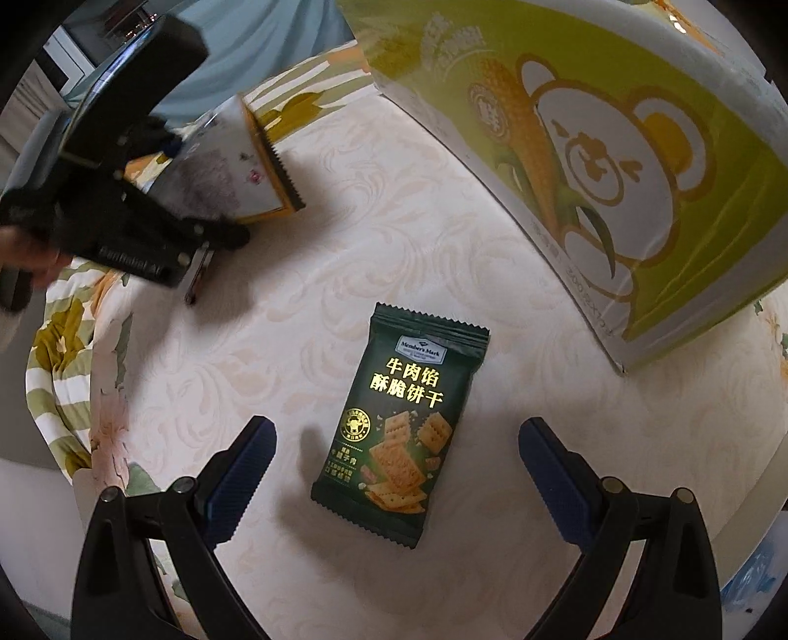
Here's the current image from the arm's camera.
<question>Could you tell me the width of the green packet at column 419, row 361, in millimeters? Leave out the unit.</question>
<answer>46</answer>
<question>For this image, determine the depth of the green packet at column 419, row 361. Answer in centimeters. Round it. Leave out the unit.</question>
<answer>12</answer>
